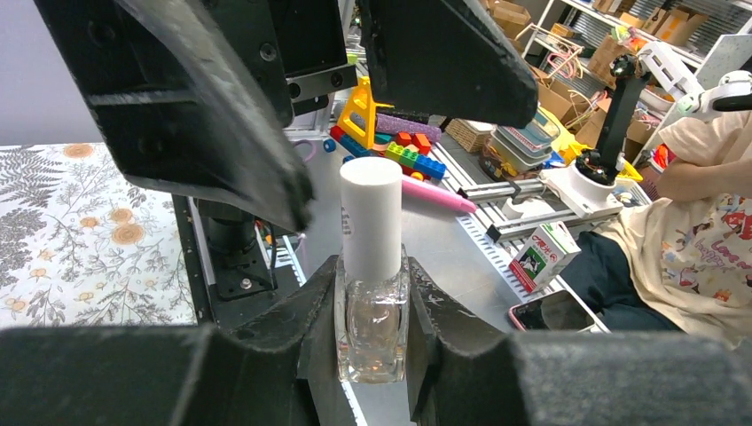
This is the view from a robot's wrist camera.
1. how far is the bottle from the camera along each axis (x right, y down, z forward)? give three numbers in millimetres.
(-2, 17, 102)
